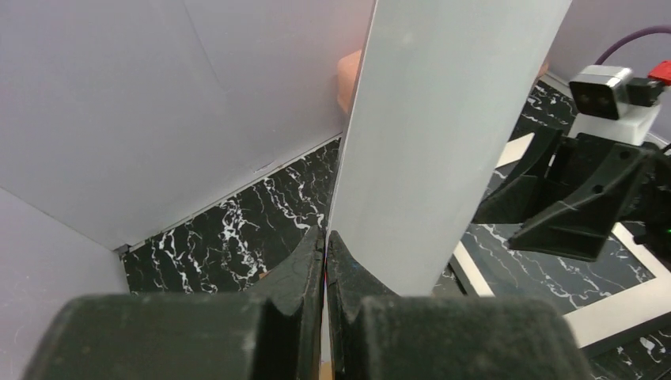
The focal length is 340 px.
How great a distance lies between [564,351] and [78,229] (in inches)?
34.70

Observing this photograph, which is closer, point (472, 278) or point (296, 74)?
point (472, 278)

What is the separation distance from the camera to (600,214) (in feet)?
0.907

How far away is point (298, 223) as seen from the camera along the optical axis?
753mm

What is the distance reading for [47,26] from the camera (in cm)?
47.5

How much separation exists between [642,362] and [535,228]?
1.481ft

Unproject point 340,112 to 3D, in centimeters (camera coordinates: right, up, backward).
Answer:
(2.8, 20.0, -84.5)

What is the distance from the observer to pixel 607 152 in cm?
28.7

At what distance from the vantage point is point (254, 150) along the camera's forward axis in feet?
2.618

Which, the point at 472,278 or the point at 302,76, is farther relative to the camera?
the point at 302,76

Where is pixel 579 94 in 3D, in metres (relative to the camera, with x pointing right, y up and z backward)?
(0.227, 0.090, -0.307)

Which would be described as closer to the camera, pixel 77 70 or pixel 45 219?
pixel 77 70

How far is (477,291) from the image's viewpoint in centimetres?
60.6

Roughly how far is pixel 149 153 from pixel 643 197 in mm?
748

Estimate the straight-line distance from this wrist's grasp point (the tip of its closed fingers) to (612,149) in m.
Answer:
0.274

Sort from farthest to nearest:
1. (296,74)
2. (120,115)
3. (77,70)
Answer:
(296,74)
(120,115)
(77,70)

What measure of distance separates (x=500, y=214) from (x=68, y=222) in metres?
0.787

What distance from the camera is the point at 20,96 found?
1.677ft

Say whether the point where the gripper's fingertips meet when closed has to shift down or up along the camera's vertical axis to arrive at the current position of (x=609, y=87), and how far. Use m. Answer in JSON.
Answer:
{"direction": "up", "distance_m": 0.104}

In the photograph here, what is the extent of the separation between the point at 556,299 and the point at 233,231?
0.642 metres

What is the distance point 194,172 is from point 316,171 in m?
0.278

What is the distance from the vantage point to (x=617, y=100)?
0.914 feet

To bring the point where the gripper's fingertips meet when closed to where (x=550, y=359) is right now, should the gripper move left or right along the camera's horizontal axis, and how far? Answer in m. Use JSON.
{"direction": "right", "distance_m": 0.022}

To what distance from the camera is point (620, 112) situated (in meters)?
0.284

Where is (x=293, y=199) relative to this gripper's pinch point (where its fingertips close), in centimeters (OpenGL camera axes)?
(-7.9, 0.4, -64.2)

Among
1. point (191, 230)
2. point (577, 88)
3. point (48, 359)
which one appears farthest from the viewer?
point (191, 230)

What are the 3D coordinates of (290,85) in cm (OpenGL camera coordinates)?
(-8.2, 23.0, -72.6)
